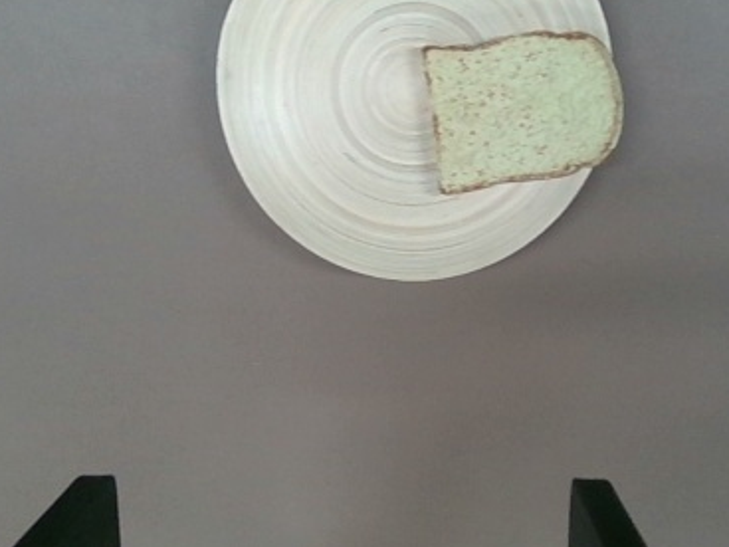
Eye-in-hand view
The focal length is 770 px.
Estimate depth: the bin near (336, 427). Not in the image.
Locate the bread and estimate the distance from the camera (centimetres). (521, 111), 57.6 cm
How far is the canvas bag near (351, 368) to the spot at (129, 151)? No canvas bag in view.
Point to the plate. (337, 88)
